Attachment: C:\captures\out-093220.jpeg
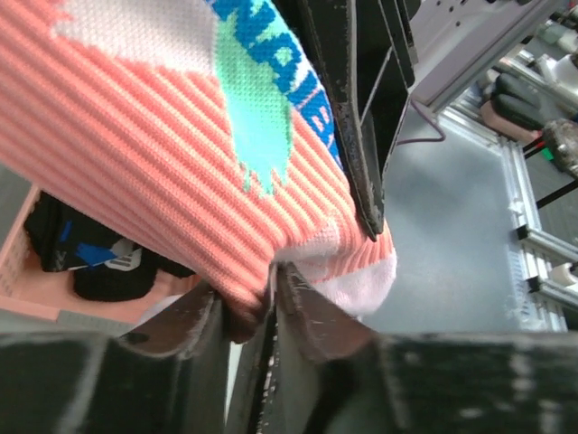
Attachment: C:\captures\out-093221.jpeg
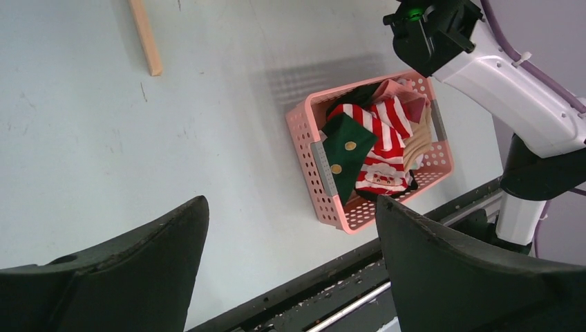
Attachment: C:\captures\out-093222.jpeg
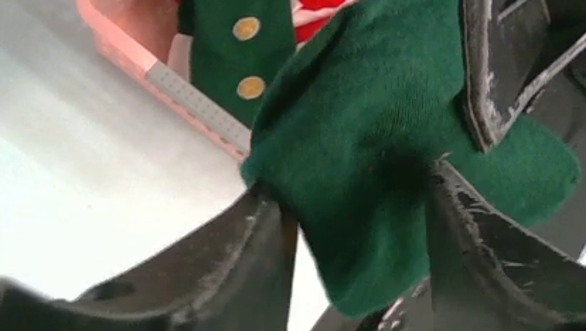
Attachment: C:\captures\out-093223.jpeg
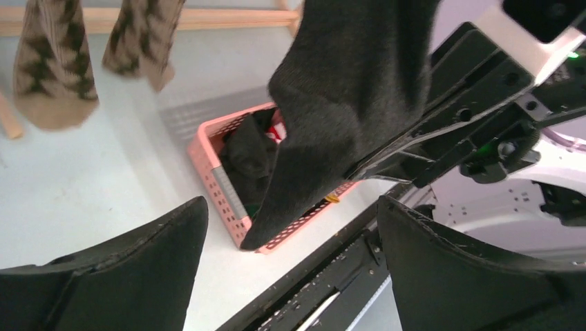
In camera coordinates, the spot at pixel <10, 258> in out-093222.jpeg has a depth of 16.5in.
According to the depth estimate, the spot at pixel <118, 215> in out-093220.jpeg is 4.1in from the camera.
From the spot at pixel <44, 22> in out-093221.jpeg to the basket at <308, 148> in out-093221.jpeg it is 13.9in.
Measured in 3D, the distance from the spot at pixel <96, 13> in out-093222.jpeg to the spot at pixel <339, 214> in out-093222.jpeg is 11.7in.
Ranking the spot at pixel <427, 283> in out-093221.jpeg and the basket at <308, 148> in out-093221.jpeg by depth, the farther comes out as the basket at <308, 148> in out-093221.jpeg.
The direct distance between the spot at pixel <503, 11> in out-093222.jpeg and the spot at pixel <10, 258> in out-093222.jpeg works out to 14.4in.
